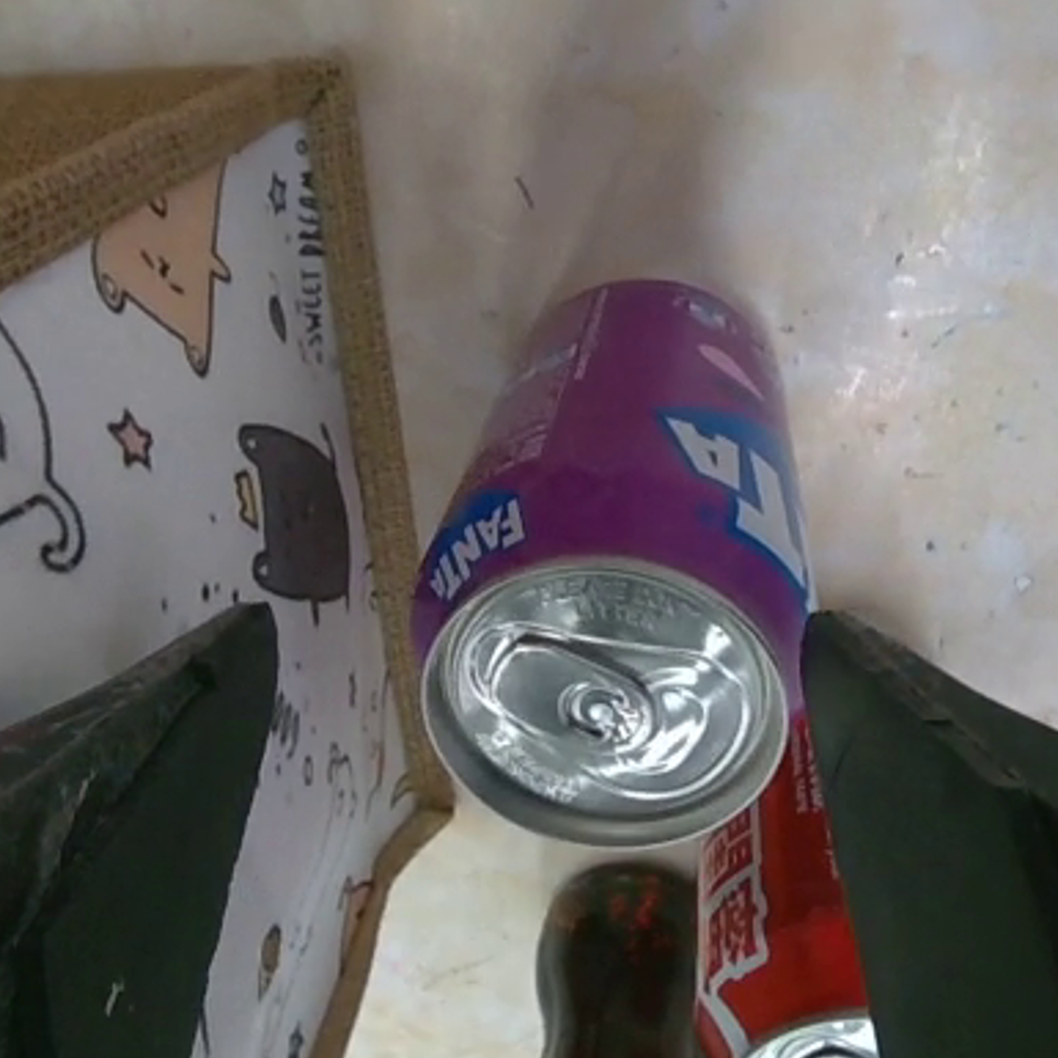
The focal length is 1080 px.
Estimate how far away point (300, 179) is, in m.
0.23
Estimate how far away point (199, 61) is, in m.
0.23
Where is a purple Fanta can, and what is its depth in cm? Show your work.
Pixel: (614, 586)
Edge pixels: (436, 537), (809, 587)
Span in the image = sqrt((809 - 436)^2 + (587 - 537)^2) = 376 px
Physical span: about 5.7 cm
Distance = focal length * physical span / span in the image = 1080 * 5.7 / 376 = 16.4 cm
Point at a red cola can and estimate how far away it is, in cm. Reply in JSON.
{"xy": [784, 1031], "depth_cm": 18.8}
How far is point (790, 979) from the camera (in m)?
0.19
